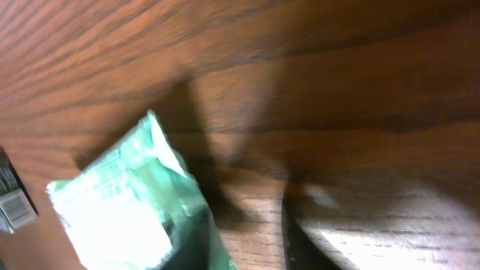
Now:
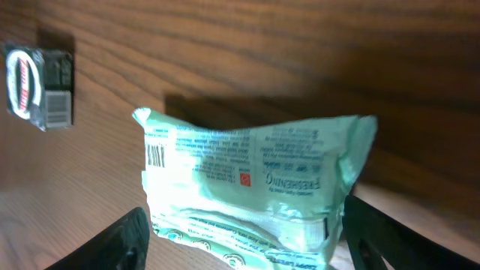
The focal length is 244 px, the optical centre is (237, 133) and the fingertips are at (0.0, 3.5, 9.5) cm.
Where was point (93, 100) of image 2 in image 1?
[37, 189]
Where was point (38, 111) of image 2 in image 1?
[2, 220]
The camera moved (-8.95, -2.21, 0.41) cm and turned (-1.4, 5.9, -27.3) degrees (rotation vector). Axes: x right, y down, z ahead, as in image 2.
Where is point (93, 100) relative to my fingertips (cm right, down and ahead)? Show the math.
Same point in image 1: (37, 189)
Lens distortion: small
Corrected for the turn = (37, 189) rotated by (1.4, -5.9, 27.3) degrees = (-11, 74)
Shift in x = -11 - 93 = -104 px
Pixels from centre = -11 - 237 = -248 px
Depth = (focal length · move right - pixels from centre · move ahead) / shift = (244 · (-8.95) - (-248) · 0.41) / (-104) = (-2183.8 - (-101.68)) / (-104) = -2082.12 / (-104) = 20.0 cm
Right of the camera = (x - centre x) · depth / focal length = (93 - 237) · 20.0 / 244 = -11.8 cm
Down from the camera = (y - centre y) · depth / focal length = (100 - 133) · 20.0 / 244 = -2.7 cm
From the fingertips = (right, down, depth) - fingertips = (-11.8, -2.7, 20.0) - (0.0, 3.5, 9.5) = (-11.8, -6.2, 10.5) cm
Is that point where the fingertips would close? no
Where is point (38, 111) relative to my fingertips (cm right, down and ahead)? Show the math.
Same point in image 1: (2, 220)
Lens distortion: small
Corrected for the turn = (2, 220) rotated by (1.4, -5.9, 27.3) degrees = (-66, 86)
Shift in x = -66 - 38 = -104 px
Pixels from centre = -66 - 237 = -303 px
Depth = (focal length · move right - pixels from centre · move ahead) / shift = (244 · (-8.95) - (-303) · 0.41) / (-104) = (-2183.8 - (-124.23)) / (-104) = -2059.57 / (-104) = 19.8 cm
Right of the camera ≈ -16.4 cm
Down from the camera ≈ -1.8 cm
From the fingertips = (right, down, depth) - fingertips = (-16.4, -1.8, 19.8) - (0.0, 3.5, 9.5) = (-16.4, -5.3, 10.3) cm
Is that point where the fingertips would close? no
